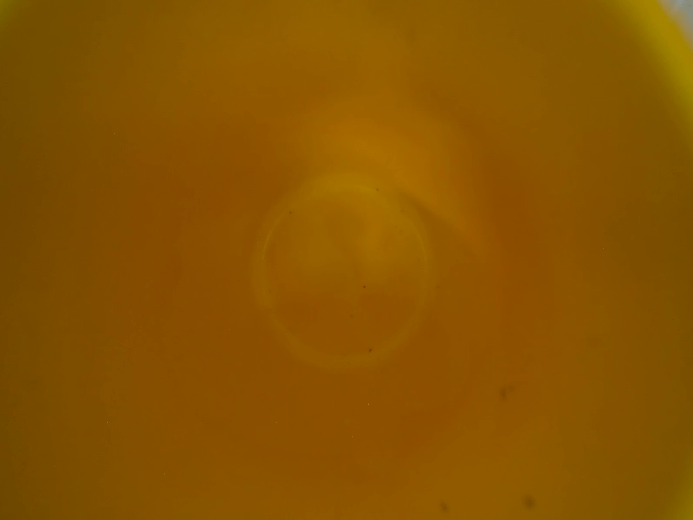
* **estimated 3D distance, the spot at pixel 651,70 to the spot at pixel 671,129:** 0.009 m
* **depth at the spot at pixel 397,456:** 0.070 m
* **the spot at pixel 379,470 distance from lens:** 0.069 m
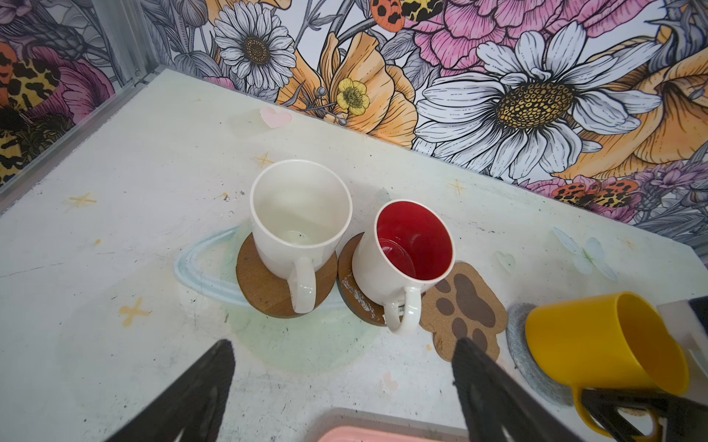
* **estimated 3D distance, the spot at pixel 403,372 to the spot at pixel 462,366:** 0.199 m
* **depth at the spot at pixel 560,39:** 0.330 m
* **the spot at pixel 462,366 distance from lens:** 0.089 m
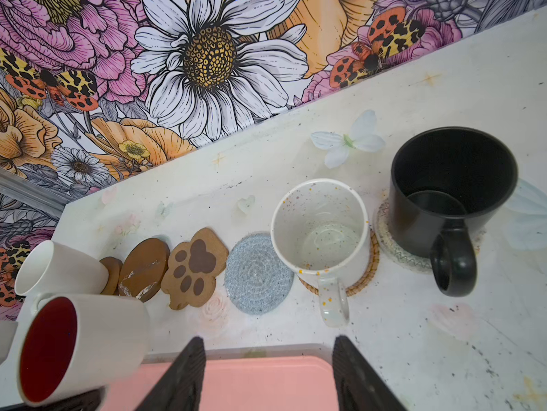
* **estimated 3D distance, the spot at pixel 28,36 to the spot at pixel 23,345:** 0.419 m
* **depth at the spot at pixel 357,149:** 0.355 m
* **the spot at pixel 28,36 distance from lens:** 0.357 m
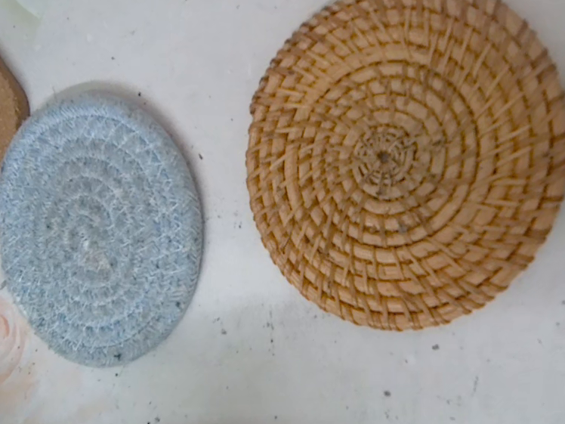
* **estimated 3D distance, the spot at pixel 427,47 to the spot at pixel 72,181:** 0.152 m
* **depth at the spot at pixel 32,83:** 0.242 m
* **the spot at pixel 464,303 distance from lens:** 0.155 m
